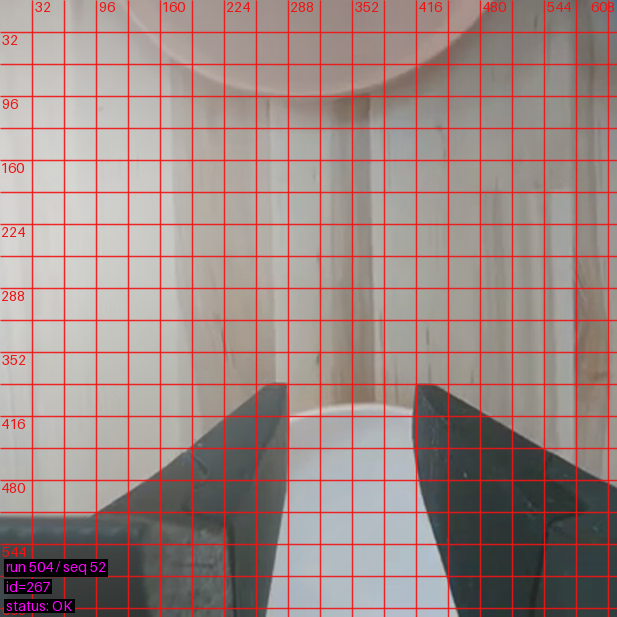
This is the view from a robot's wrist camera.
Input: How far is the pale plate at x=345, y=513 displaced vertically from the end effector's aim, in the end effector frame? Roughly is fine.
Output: 11 cm down
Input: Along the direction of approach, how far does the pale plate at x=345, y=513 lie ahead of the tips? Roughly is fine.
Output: 11 cm
